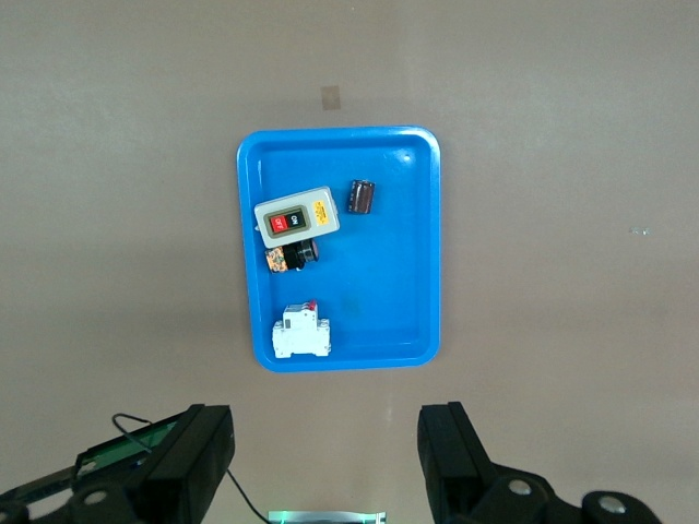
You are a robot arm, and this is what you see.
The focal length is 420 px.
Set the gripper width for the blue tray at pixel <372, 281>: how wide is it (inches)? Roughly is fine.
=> Approximately 10 inches.
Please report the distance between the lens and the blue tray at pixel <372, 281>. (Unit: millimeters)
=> Depth: 613 millimeters.
